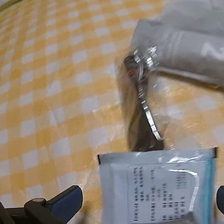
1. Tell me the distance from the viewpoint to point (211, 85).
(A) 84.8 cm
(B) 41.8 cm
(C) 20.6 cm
C
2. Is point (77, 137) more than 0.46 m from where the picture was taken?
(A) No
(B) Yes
A
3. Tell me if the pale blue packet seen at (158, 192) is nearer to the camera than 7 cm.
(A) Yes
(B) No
B
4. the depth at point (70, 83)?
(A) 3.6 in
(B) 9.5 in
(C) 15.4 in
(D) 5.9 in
B
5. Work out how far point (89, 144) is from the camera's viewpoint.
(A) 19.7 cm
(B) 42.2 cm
A
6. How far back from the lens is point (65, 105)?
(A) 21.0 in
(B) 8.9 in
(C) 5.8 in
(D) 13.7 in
B
